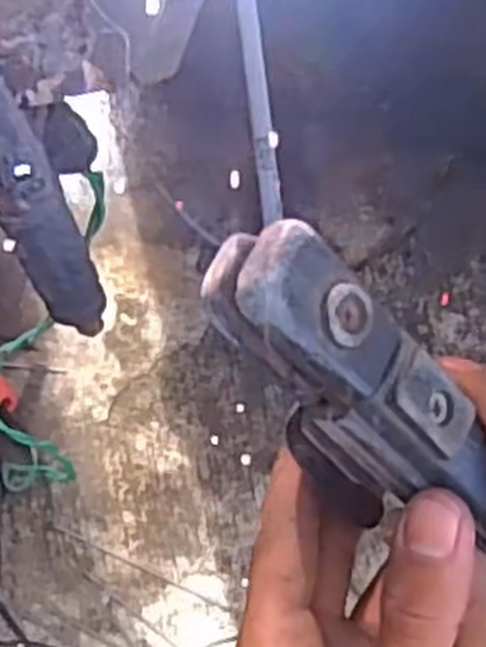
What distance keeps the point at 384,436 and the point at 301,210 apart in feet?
3.571

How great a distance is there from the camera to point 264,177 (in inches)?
52.01

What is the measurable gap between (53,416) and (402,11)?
701 millimetres

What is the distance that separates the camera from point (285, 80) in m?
1.351

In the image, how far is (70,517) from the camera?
1.183 m

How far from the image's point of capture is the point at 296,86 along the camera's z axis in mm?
1353

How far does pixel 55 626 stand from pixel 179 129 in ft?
2.111

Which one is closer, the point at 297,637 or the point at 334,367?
the point at 334,367

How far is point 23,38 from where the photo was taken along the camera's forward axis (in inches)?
13.16

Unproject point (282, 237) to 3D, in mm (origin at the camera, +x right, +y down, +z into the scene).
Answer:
(8, -18, 215)

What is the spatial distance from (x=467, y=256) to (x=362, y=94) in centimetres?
25.9

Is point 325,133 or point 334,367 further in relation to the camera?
point 325,133

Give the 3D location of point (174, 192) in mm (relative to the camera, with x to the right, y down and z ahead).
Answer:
(-88, -163, 1308)

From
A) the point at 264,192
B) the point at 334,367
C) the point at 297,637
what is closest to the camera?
the point at 334,367

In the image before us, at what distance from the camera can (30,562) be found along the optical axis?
1169 mm

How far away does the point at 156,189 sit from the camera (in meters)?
1.312

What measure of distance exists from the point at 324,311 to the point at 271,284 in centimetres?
1.4

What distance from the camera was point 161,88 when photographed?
1.336 metres

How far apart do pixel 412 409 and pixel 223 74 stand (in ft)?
3.794

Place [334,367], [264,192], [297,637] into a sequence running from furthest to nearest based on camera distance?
[264,192] → [297,637] → [334,367]

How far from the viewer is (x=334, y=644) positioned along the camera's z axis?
0.946 feet

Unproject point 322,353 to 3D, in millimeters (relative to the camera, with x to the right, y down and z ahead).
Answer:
(17, 7, 218)
